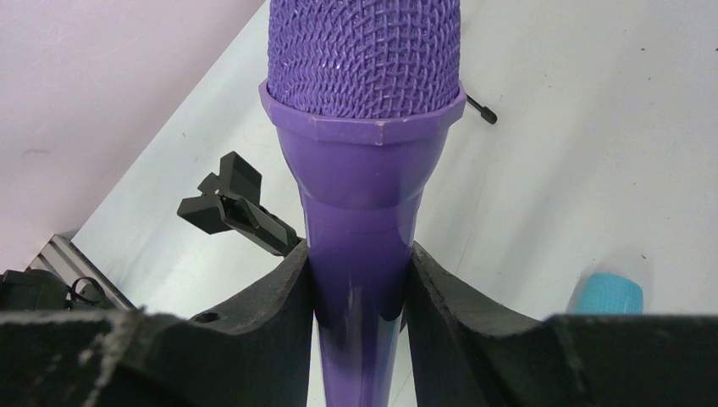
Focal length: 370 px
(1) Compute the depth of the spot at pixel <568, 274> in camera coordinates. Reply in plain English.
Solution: 33.3 centimetres.
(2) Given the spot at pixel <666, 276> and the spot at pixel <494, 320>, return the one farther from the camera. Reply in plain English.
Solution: The more distant is the spot at pixel <666, 276>.
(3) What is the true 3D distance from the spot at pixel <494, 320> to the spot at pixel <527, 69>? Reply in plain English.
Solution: The distance is about 47.3 centimetres.
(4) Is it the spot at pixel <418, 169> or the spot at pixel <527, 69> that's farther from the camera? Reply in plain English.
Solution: The spot at pixel <527, 69>.
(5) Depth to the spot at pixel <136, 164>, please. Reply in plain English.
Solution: That's 71.4 centimetres.
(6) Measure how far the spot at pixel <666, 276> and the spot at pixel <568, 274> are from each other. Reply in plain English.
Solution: Approximately 7.3 centimetres.
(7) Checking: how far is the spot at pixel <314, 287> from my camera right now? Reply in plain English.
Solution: I'd say 11.9 centimetres.
